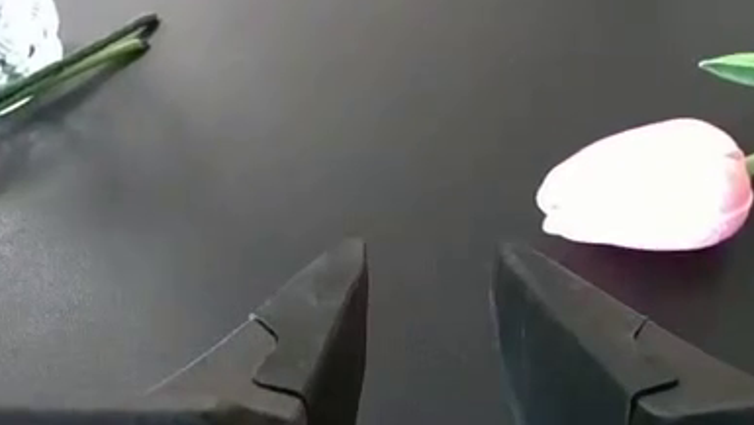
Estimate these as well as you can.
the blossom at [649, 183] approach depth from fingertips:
38 millimetres
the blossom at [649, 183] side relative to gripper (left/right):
Right
